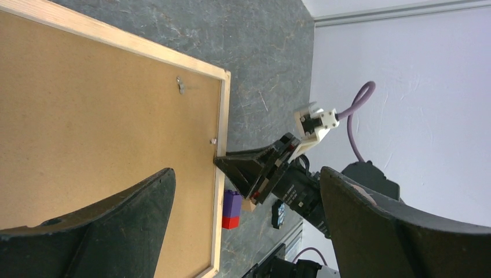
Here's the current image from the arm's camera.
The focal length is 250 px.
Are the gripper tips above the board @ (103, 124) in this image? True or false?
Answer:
False.
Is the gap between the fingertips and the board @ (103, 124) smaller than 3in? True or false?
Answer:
False.
